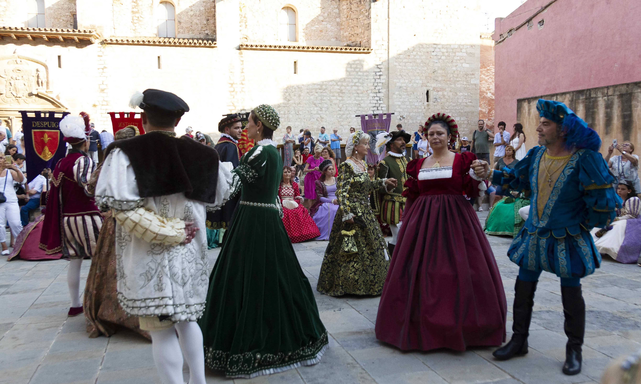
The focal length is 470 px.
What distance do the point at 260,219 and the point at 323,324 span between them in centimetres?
120

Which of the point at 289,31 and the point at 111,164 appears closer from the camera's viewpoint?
the point at 111,164

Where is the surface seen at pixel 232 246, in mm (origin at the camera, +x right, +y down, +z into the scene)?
(-587, 369, 3168)

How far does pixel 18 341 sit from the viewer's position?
12.6ft

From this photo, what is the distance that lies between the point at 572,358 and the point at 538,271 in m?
0.58

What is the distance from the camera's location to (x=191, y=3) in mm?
22875

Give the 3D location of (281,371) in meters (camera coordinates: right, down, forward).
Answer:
(-0.26, 1.18, 3.10)

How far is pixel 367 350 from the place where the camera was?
11.3 feet

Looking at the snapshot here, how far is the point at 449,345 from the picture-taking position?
3.31 metres

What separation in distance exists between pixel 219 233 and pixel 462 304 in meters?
5.03

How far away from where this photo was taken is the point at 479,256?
3.42m

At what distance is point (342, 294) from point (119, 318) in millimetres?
2110

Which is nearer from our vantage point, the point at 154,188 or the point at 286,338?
the point at 154,188

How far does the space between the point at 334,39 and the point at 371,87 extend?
148 inches

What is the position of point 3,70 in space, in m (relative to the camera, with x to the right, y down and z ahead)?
(-12.24, -4.71, 18.23)

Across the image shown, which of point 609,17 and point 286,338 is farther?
point 609,17

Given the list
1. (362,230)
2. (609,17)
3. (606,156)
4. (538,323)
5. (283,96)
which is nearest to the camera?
(538,323)

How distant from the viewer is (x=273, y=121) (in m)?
3.37

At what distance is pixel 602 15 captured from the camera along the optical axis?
1452 centimetres

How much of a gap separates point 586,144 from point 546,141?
0.25 meters

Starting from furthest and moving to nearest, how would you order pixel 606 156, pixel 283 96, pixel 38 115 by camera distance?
pixel 283 96 → pixel 606 156 → pixel 38 115

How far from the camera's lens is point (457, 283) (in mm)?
3371

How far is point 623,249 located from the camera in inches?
256
